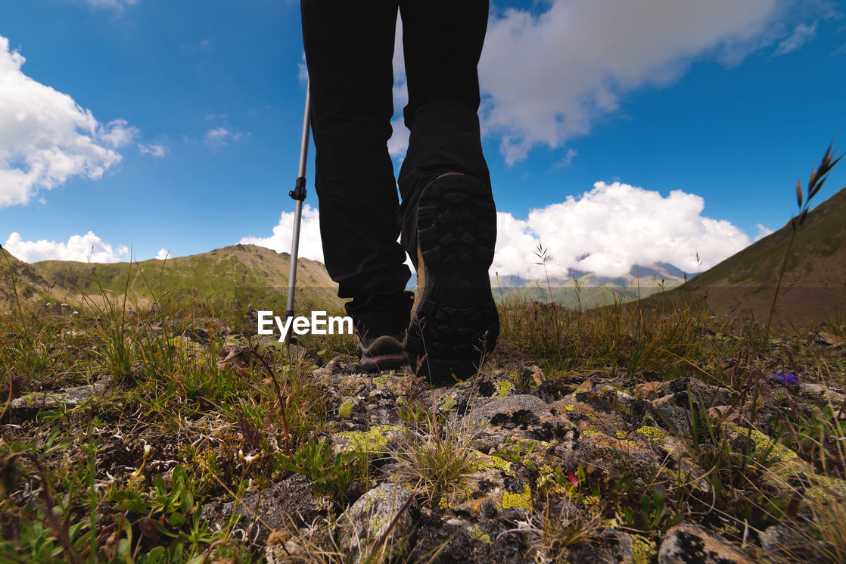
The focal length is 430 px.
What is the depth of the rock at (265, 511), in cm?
36.5
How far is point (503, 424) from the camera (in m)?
0.466
